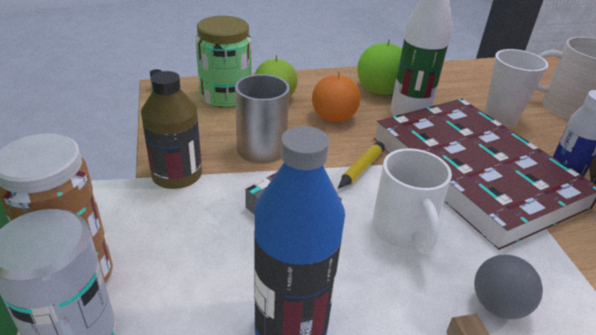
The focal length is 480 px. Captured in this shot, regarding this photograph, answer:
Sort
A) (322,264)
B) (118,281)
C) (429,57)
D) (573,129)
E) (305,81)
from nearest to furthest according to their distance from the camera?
1. (322,264)
2. (118,281)
3. (573,129)
4. (429,57)
5. (305,81)

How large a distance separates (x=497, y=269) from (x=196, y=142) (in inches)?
13.25

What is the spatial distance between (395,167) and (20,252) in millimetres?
356

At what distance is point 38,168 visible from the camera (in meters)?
0.353

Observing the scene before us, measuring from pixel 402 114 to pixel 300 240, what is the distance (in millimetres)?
399

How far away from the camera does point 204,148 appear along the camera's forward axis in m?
0.629

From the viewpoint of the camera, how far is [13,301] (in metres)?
0.320

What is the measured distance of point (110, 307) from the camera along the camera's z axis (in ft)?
1.274

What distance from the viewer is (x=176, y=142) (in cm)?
52.3

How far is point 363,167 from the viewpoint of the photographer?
59.4cm

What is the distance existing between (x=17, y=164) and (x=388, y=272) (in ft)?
1.119

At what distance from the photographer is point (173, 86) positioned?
1.644 feet

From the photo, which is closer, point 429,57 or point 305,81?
point 429,57

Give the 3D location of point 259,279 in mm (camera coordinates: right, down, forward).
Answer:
(-29, 83, 358)

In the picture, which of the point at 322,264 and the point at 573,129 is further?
the point at 573,129

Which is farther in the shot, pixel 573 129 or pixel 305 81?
pixel 305 81

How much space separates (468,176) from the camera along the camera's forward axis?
0.562m

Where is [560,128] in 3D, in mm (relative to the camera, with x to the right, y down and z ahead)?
(390, -58, 716)

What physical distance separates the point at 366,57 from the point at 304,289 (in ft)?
1.556

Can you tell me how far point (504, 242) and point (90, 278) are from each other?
40.6 cm

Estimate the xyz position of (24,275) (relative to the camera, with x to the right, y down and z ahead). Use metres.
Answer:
(-0.174, 0.069, 0.306)

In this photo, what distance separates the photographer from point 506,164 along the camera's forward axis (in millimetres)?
585

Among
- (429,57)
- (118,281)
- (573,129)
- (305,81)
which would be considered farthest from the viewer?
(305,81)
